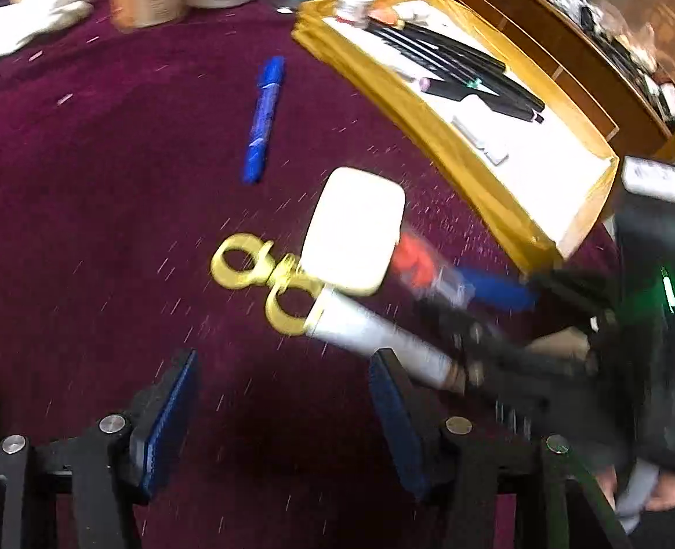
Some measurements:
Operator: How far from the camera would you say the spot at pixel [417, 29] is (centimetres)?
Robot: around 33.3 cm
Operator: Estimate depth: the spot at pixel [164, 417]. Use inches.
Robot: around 3.0 in
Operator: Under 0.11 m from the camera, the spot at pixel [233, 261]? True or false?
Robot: false
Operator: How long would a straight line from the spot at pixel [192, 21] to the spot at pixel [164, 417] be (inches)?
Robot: around 14.5 in
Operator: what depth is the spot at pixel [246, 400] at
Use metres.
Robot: around 0.168 m
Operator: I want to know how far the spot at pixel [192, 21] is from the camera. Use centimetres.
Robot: around 27.4 cm
